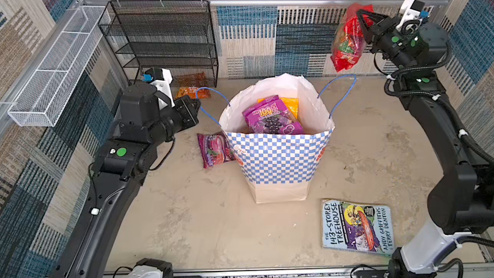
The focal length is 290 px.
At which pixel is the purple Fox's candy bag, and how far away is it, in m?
(215, 150), 0.980 m
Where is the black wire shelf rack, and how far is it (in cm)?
(177, 37), 111.7 cm
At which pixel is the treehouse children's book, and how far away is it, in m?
(347, 225), 0.830 m
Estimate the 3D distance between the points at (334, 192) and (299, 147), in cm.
30.0
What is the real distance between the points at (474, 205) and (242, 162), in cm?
50.2
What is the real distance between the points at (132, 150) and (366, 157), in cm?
79.4
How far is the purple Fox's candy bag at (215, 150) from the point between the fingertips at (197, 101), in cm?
31.0
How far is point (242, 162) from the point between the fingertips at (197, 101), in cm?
20.7
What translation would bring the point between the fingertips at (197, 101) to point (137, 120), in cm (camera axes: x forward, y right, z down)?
-21.6, -6.1, 3.8
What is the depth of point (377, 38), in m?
0.68
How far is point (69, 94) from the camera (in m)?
0.73
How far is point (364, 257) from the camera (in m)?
0.80
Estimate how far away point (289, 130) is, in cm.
84.8
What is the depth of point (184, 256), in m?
0.80
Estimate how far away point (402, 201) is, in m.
0.90
